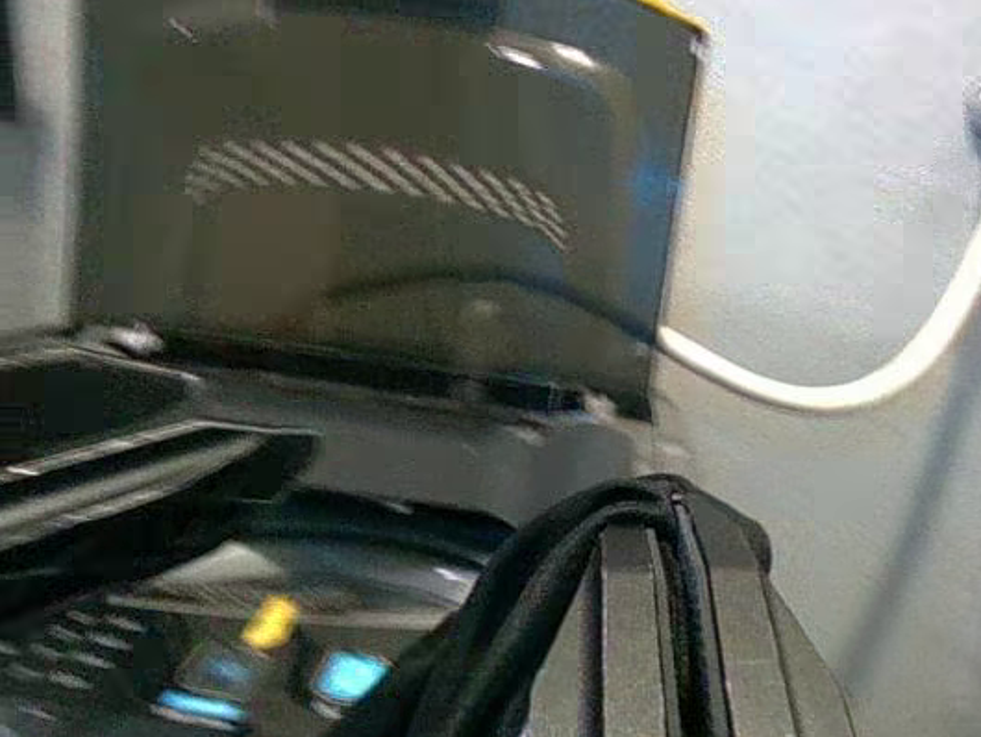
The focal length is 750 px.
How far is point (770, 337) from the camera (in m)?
0.673
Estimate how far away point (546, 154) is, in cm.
51.8
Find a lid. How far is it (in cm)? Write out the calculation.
Pixel: (426, 176)
Edge pixels: (85, 120), (673, 209)
Size in the image = sqrt((673 - 85)**2 + (209 - 120)**2) = 595 px
Real size ~ 42.2 cm
Depth = focal length * real size / size in the image = 750 * 42.2 / 595 = 53.2 cm
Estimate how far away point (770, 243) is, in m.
0.662
